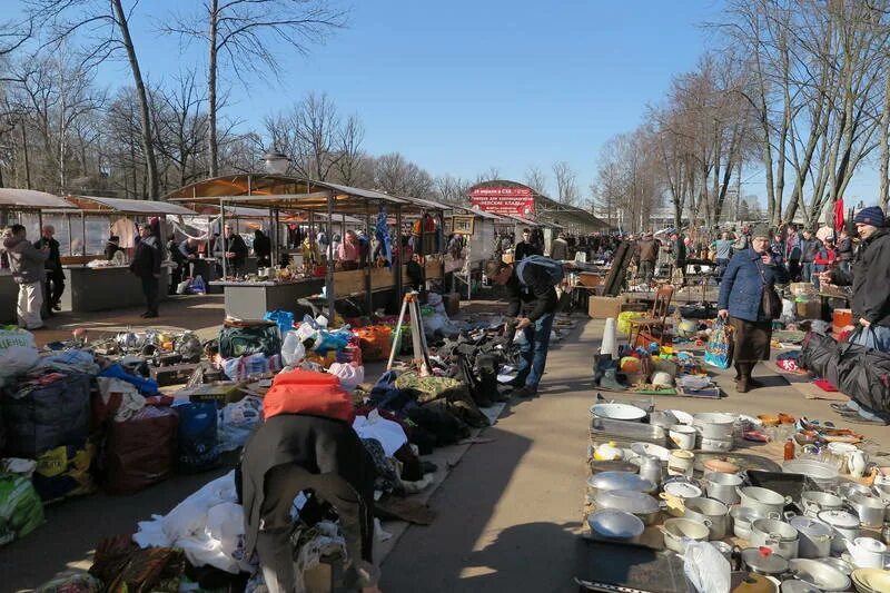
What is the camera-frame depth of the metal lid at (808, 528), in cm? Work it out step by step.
Opposite edges: (790, 522), (832, 531)
Actual size across the line of sight ≈ 26.8 cm
Size in the image = √((832 - 790)² + (531 - 522)²) = 43 px
Focal length ≈ 620 px
Distance from the camera = focal length · actual size / size in the image = 620 · 26.8 / 43 = 386.4 cm
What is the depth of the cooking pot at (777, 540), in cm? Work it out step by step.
Opposite edges: (751, 528), (798, 544)
Actual size across the line of sight ≈ 30.2 cm
Size in the image = √((798 - 751)² + (544 - 528)²) = 50 px
Distance from the camera = focal length · actual size / size in the image = 620 · 30.2 / 50 = 374.5 cm
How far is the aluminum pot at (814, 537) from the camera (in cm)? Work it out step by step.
Opposite edges: (791, 518), (830, 555)
Actual size across the line of sight ≈ 32.2 cm
Size in the image = √((830 - 791)² + (555 - 518)²) = 54 px
Distance from the camera = focal length · actual size / size in the image = 620 · 32.2 / 54 = 369.7 cm
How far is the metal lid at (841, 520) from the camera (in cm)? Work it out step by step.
Opposite edges: (817, 515), (859, 521)
Actual size across the line of sight ≈ 27.2 cm
Size in the image = √((859 - 817)² + (521 - 515)²) = 42 px
Distance from the camera = focal length · actual size / size in the image = 620 · 27.2 / 42 = 401.5 cm
